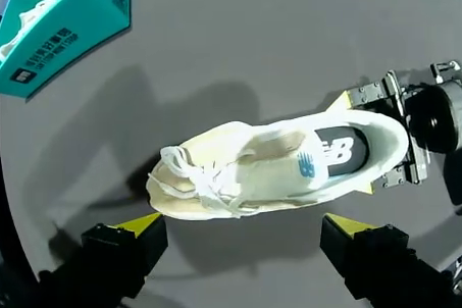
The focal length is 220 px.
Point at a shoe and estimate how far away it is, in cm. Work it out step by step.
Pixel: (271, 165)
Opposite edges: (269, 124), (286, 209)
Size in pixels = sqrt((286 - 269)^2 + (209 - 124)^2) = 87 px
Physical size: about 7.7 cm
Depth = focal length * physical size / size in pixels = 220 * 7.7 / 87 = 19.5 cm
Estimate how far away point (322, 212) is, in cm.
27.1
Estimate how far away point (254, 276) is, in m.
0.27
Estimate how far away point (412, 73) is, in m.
0.27
